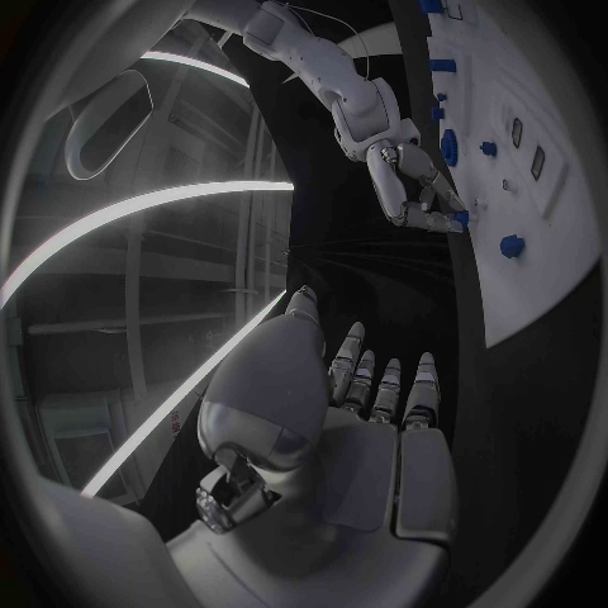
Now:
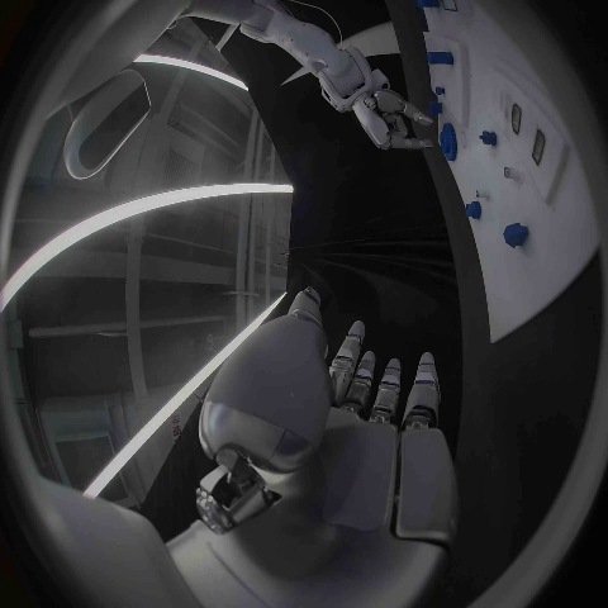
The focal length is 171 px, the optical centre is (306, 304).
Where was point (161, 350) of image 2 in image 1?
[160, 347]
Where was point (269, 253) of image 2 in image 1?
[268, 251]
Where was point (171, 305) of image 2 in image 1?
[171, 302]
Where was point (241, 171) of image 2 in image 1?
[241, 169]
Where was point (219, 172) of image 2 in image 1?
[219, 170]
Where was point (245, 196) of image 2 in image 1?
[245, 194]
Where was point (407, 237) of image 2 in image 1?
[406, 237]
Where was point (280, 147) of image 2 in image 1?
[281, 145]
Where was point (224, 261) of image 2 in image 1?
[224, 258]
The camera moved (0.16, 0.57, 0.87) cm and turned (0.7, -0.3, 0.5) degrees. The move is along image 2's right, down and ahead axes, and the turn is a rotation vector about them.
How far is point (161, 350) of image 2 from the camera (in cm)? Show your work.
Match in image 1: (160, 347)
Lens distortion: too large to triangulate
Depth by eye ~ 172.2 cm
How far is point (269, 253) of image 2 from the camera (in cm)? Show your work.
Match in image 1: (268, 251)
Lens distortion: too large to triangulate
Depth by eye ~ 263.5 cm
